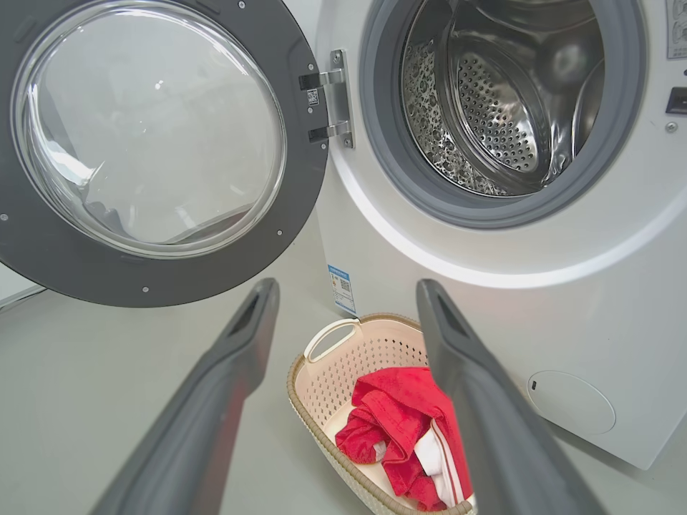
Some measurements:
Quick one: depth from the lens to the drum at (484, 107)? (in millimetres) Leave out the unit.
709
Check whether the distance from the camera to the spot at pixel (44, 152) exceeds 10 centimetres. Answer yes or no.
Yes.
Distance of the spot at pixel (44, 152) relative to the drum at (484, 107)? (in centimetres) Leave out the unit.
72.2
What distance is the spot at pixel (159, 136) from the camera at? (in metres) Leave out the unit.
0.374
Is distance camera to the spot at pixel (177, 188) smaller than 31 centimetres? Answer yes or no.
No.
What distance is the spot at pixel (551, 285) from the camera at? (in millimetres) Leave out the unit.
411
